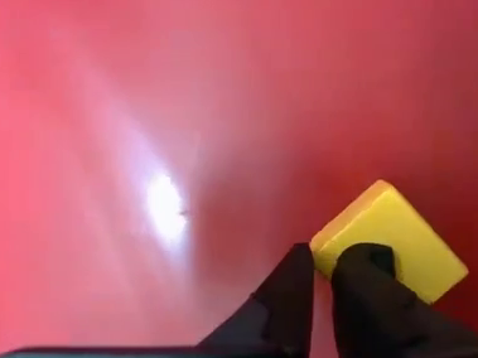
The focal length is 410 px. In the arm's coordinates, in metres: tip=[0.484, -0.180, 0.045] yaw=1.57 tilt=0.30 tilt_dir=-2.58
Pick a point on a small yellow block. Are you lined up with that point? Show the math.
Small yellow block: pixel (380, 219)
Spot straight below the gripper: (336, 240)
Offset right in the picture ≈ 0.012 m
Offset up in the picture ≈ 0.013 m
Picture right, in the arm's axes = (cos(yaw), sin(yaw)) = (cos(1.57), sin(1.57)) = (0.001, 1.000)
Picture up, in the arm's axes = (-sin(yaw), cos(yaw)) = (-1.000, 0.001)
Move = offset right × picture right + offset up × picture up = 0.012 × (0.001, 1.000) + 0.013 × (-1.000, 0.001) = (-0.013, 0.012) m
Target = tip + move = (0.484, -0.180) + (-0.013, 0.012) = (0.471, -0.168) m
Length of the move = √((-0.013)² + 0.012²) = 0.018 m
Lined up (within 0.02 m)? 0.018 < 0.02, so yes
